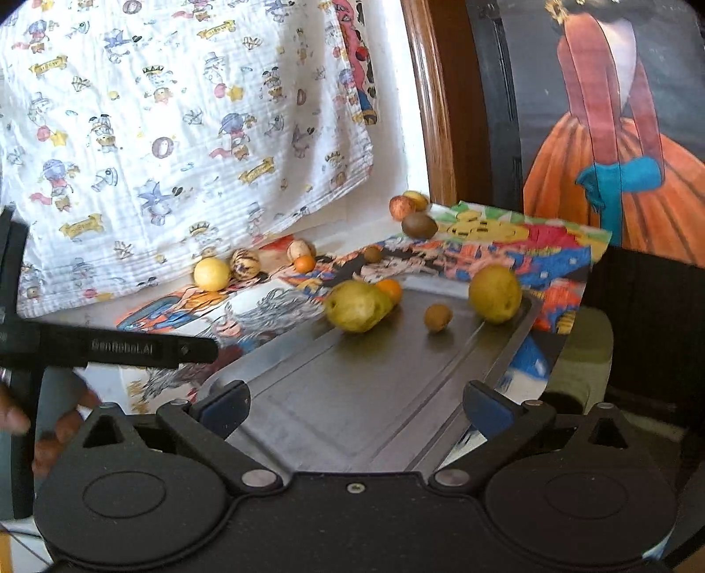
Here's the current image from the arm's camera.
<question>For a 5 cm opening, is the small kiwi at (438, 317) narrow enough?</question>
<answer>Yes</answer>
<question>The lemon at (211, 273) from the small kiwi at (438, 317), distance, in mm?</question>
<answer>349 mm</answer>
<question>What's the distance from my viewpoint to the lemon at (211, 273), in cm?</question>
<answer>47.2 cm</answer>
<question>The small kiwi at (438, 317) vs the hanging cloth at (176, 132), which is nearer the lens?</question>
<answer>The small kiwi</answer>
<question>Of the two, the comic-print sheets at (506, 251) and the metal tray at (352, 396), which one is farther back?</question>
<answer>The comic-print sheets</answer>
